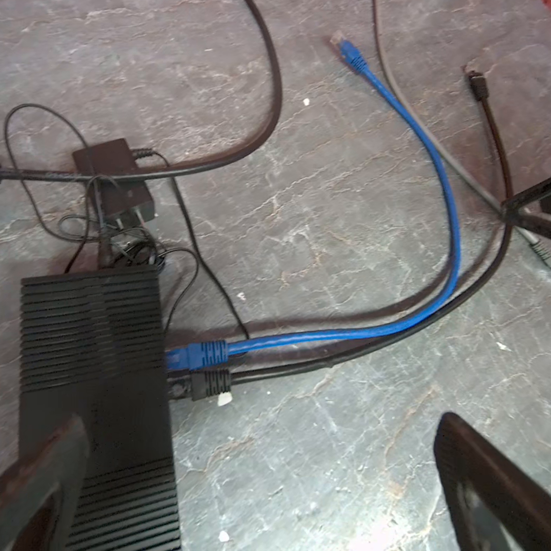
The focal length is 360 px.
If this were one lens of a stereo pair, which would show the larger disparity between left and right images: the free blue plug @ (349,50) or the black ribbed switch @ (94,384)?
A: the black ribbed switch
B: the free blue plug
A
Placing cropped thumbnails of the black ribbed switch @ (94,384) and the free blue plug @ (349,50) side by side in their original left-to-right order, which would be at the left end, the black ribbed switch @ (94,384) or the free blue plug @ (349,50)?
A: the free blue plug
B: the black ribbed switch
B
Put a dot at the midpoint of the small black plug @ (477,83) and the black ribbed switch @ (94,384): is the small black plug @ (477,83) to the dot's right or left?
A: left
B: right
B
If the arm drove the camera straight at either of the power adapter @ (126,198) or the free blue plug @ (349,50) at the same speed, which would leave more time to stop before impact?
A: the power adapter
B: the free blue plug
B
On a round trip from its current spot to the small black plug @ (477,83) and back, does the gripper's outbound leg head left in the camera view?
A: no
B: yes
A
